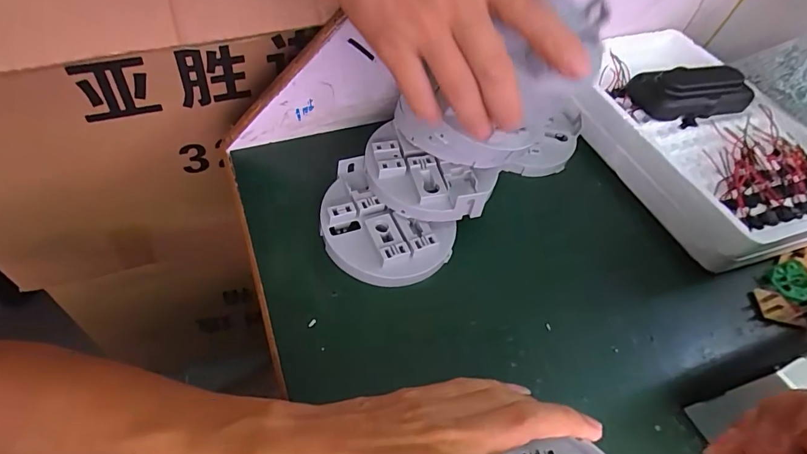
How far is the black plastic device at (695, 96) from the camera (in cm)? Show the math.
Edges: (631, 105), (750, 87)
Actual size ≈ 11.0 cm
Apparent size = √((750 − 631)² + (105 − 87)²) = 120 px
Focal length ≈ 430 px
Distance from the camera = focal length × actual size ÷ apparent size = 430 × 11.0 ÷ 120 = 39.4 cm
